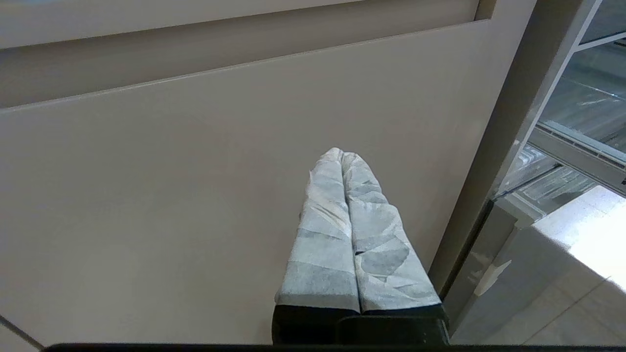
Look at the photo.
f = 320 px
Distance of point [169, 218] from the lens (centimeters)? 28.5 cm
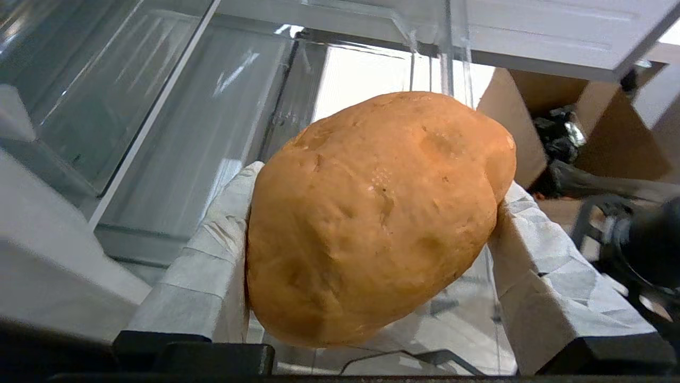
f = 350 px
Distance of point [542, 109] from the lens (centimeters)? 120.5 cm
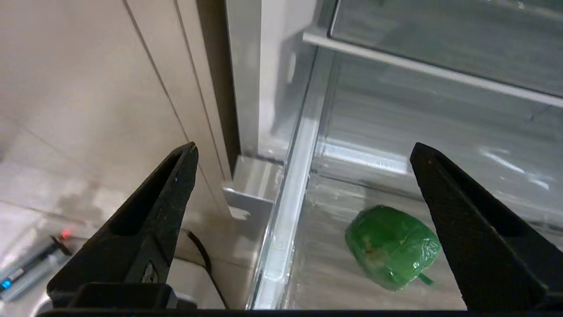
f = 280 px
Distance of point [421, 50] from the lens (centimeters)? 21.8 cm
